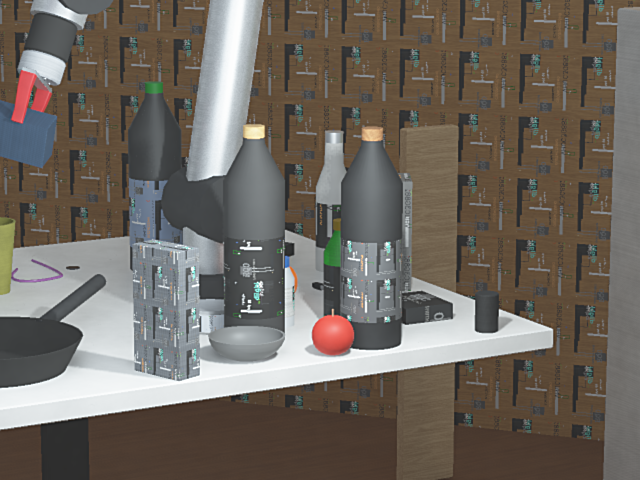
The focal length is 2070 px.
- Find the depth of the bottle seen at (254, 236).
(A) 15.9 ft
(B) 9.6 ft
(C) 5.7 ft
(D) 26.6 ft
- (B)
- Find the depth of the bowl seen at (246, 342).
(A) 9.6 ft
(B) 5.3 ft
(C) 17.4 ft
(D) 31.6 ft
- (A)
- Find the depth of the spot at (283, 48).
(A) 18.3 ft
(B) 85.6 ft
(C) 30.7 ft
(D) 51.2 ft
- (A)
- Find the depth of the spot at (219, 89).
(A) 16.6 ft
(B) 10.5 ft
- (B)
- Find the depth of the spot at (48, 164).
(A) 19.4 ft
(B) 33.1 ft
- (A)
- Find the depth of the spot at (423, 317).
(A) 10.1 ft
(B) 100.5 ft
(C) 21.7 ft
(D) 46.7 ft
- (A)
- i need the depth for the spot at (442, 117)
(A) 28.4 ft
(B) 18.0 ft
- (B)
